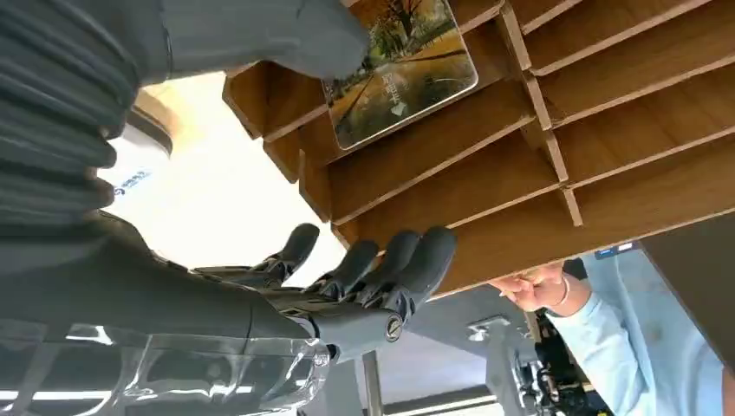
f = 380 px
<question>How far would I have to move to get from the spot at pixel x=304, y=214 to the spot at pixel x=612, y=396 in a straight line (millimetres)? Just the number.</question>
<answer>702</answer>
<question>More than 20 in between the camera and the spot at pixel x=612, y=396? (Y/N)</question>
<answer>Y</answer>
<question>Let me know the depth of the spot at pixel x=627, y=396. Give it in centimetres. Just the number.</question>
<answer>68.3</answer>
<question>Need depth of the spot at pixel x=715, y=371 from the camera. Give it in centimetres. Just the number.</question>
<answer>63.8</answer>
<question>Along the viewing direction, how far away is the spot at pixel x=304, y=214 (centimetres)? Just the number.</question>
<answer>36.9</answer>
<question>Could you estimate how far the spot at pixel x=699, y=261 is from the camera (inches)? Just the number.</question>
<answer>8.3</answer>
